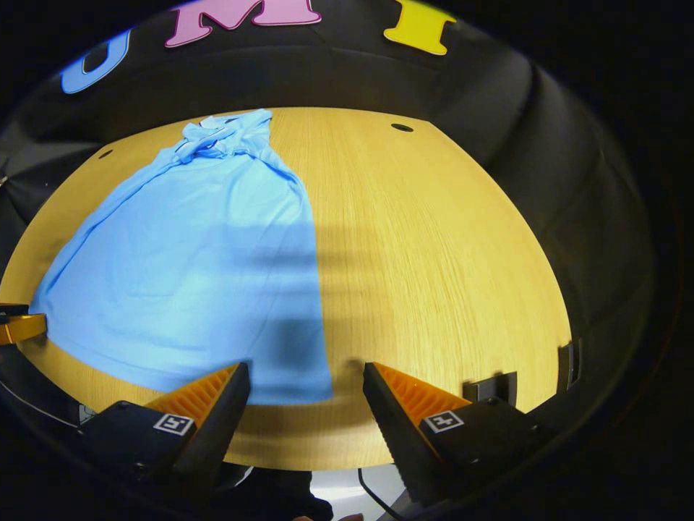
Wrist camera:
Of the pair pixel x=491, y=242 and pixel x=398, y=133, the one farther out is pixel x=398, y=133.
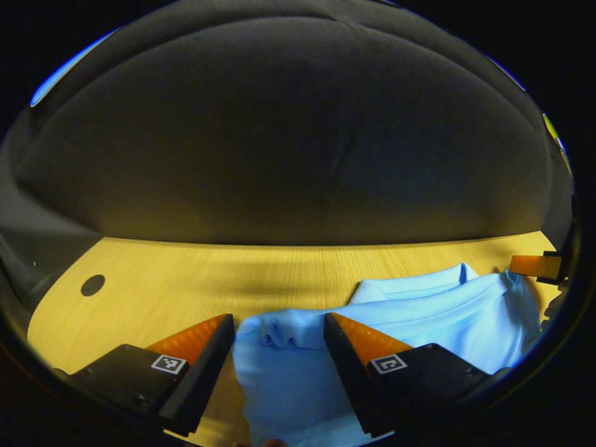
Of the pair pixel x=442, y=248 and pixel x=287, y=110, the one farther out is pixel x=442, y=248.
